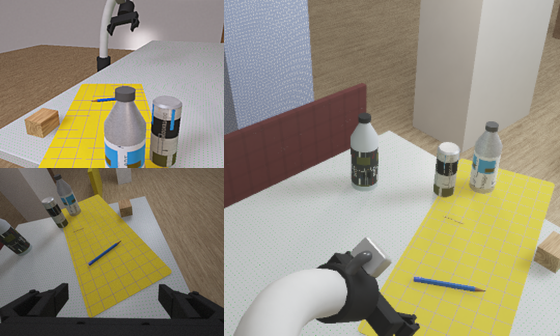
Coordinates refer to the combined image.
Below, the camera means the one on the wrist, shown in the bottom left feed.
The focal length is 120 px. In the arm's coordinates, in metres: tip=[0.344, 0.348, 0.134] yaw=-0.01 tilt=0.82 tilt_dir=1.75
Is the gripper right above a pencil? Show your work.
Pencil: pixel (103, 253)
Spot straight below the gripper: (130, 324)
Offset right in the picture ~ -0.076 m
Offset up in the picture ~ 0.212 m
Picture right, in the arm's axes = (cos(yaw), sin(yaw)) = (cos(-0.01), sin(-0.01)) = (1.000, -0.010)
Picture up, in the arm's axes = (-sin(yaw), cos(yaw)) = (0.010, 1.000)
Move = offset right * picture right + offset up * picture up = -0.076 * (1.000, -0.010) + 0.212 * (0.010, 1.000) = (-0.074, 0.213) m
Goal = tip + move = (0.344, 0.348) + (-0.074, 0.213) = (0.270, 0.561) m
Distance to move = sqrt((-0.074)**2 + 0.213**2) = 0.225 m
Lined up (within 0.02 m)? 0.225 >= 0.02, so no
